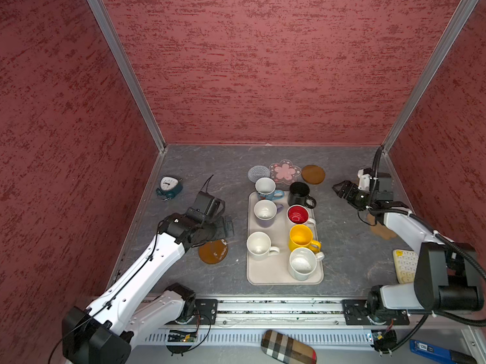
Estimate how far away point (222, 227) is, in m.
0.703
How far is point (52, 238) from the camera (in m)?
0.625
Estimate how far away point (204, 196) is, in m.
0.606
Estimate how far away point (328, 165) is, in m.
1.161
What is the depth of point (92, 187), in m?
0.777
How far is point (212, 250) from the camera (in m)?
0.888
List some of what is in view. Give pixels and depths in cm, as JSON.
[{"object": "grey round coaster", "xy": [255, 173], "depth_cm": 111.9}, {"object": "brown wooden coaster", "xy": [313, 174], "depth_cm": 111.7}, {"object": "beige serving tray", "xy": [286, 249], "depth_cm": 87.7}, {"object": "lavender mug", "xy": [265, 211], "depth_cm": 97.3}, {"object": "red interior mug", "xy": [297, 214], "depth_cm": 95.6}, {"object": "blue floral mug", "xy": [265, 186], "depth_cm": 100.2}]
